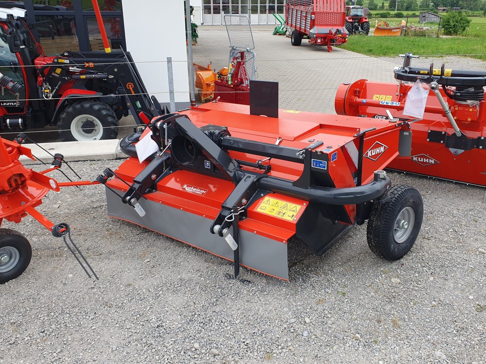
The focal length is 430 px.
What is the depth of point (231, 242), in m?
3.213
